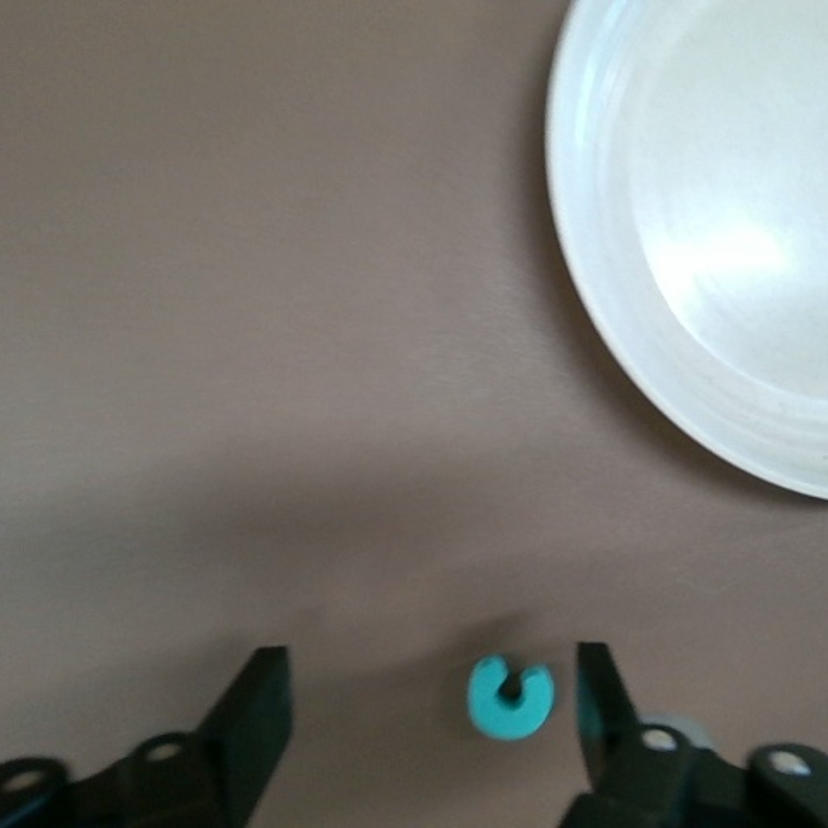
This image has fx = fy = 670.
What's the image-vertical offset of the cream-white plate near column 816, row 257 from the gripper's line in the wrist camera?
0.110m up
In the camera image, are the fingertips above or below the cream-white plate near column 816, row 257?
below
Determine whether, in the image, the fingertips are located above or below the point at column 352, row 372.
below
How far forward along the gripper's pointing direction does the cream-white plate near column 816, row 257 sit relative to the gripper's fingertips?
around 0.057m
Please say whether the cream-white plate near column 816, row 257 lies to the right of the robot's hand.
yes
